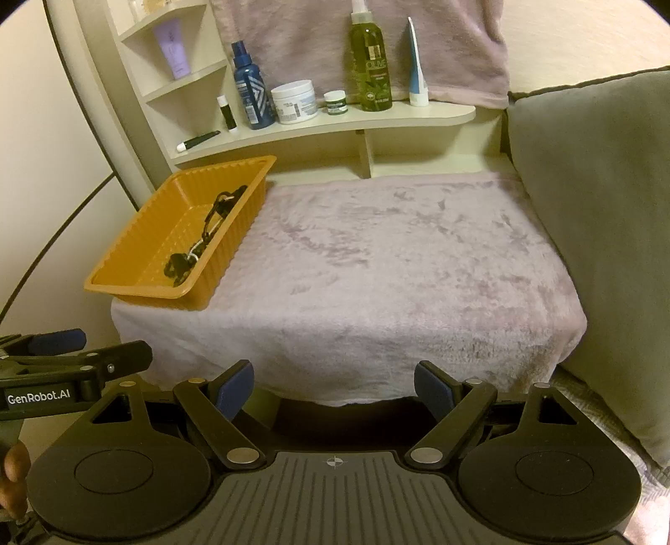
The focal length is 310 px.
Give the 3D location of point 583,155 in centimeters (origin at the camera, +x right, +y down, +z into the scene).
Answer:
(25.1, -13.4, 21.7)

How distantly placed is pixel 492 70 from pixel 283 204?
38.0 centimetres

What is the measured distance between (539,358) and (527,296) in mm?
67

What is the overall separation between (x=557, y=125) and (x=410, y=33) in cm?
22.2

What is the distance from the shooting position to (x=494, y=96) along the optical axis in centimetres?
35.9

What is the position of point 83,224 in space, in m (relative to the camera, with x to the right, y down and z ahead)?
(-0.508, -0.131, 0.479)

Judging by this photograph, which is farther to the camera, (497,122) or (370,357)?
(497,122)

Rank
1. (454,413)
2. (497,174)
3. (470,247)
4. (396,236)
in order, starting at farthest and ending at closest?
1. (497,174)
2. (396,236)
3. (470,247)
4. (454,413)

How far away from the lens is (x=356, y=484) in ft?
0.16

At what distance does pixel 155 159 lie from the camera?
22.22 inches

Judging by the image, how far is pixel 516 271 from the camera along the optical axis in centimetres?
28.4

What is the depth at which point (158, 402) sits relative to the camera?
7.6 cm

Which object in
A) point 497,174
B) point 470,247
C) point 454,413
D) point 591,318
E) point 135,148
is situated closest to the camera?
point 454,413

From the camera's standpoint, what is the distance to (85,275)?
19.33 inches

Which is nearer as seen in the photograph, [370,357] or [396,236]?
[370,357]

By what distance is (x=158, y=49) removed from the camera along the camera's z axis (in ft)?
1.19

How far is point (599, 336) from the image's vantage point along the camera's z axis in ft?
0.74

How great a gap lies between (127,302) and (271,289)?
0.22m

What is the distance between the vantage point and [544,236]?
11.99 inches

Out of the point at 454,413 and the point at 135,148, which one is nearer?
the point at 454,413

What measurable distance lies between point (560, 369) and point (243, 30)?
2.171 feet

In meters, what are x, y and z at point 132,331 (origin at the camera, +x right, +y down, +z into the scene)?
(-0.306, 0.066, 0.405)

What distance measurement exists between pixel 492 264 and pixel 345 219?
0.613ft
